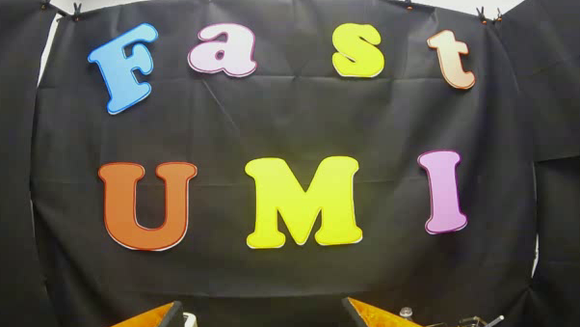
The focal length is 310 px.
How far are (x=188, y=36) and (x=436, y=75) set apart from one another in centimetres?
88.4

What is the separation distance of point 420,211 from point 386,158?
0.714ft

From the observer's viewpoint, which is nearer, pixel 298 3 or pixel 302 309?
pixel 302 309

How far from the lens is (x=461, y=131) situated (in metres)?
0.935

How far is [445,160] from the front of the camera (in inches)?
36.26

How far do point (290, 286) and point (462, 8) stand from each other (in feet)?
4.858

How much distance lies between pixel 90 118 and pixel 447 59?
1.282 metres

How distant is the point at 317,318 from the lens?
2.674 ft

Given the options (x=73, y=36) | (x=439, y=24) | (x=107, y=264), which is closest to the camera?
(x=107, y=264)

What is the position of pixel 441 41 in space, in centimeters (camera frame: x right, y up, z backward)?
(59.6, 53.5, -101.1)

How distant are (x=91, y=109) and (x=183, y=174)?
416mm

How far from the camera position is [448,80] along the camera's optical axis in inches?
38.55

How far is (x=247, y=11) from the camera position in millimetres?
968

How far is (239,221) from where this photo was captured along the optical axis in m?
0.849

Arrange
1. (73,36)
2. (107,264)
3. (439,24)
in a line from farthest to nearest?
1. (439,24)
2. (73,36)
3. (107,264)

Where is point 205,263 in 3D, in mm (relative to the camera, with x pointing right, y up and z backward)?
(-238, -325, -813)

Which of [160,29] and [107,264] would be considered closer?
[107,264]

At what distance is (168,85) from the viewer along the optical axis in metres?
0.899

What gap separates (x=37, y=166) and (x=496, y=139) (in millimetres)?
1590

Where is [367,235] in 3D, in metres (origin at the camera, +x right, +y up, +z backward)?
(0.233, -0.241, -0.874)

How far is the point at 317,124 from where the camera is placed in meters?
0.930

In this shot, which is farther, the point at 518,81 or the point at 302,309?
the point at 518,81

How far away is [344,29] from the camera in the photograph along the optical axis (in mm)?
989
